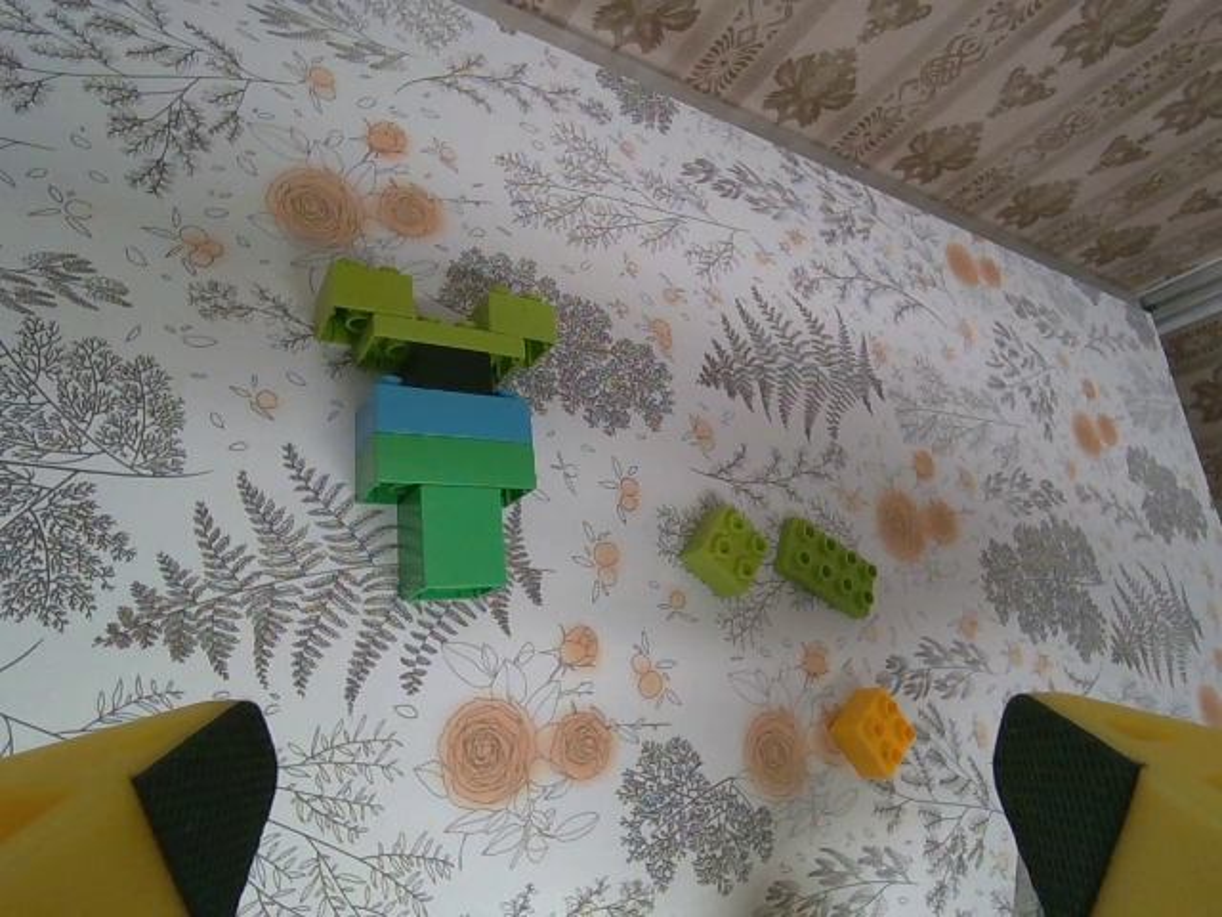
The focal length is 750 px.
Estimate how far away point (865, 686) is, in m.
0.401
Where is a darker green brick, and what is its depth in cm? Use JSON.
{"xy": [825, 566], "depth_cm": 39.5}
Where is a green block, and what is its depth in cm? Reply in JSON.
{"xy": [442, 444], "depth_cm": 28.1}
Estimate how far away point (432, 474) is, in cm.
27.5
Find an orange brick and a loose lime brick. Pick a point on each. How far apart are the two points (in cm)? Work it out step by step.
Orange brick: pixel (871, 730), depth ≈ 36.4 cm
Loose lime brick: pixel (726, 549), depth ≈ 35.5 cm
Difference in the image plane ≈ 11.6 cm
Depth difference = 36.4 - 35.5 = 0.9 cm
Distance = √(difference in the image plane² + depth difference²) = √(11.6² + 0.9²) = 11.6 cm
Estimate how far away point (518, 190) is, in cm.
38.3
